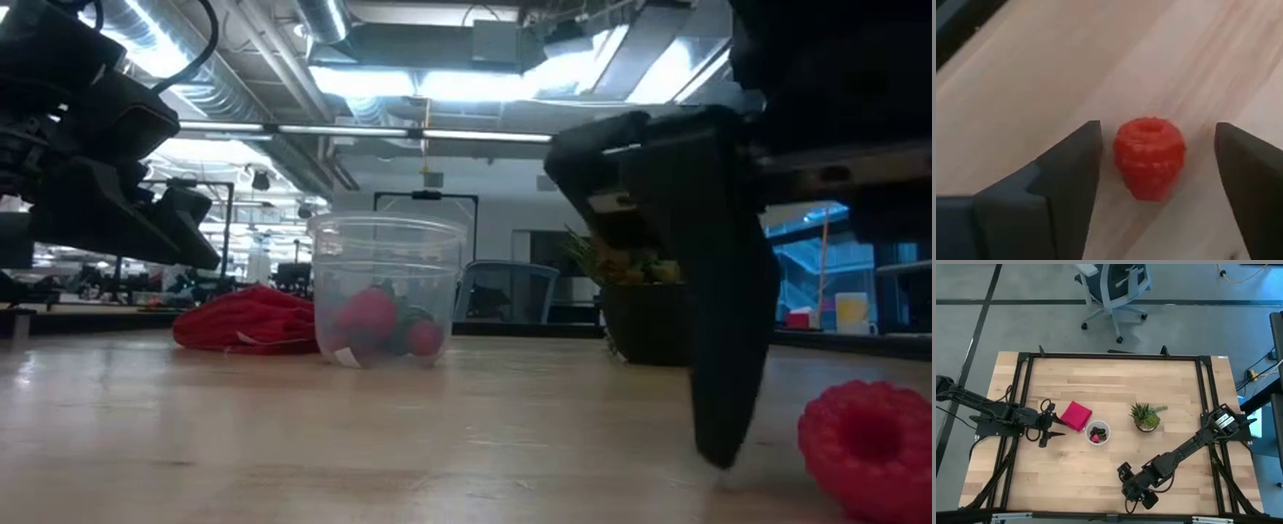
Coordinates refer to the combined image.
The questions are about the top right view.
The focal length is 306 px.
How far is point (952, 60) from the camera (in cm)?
11.8
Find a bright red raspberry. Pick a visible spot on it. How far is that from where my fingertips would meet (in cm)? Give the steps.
Where the fingertips would meet: at (1159, 145), depth ≈ 10.9 cm
Bright red raspberry: at (1150, 156), depth ≈ 9.5 cm
Forward = object depth - fingertip depth = 9.5 - 10.9 = -1.4 cm
Right of the fingertips ≈ -0.4 cm
Down from the fingertips ≈ 0.1 cm
Straight-line distance = √(forward² + right² + down²) = √((-1.4)² + (-0.4)² + 0.1²) = 1.5 cm
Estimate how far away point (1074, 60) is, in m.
0.120
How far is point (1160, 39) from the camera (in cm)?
12.3
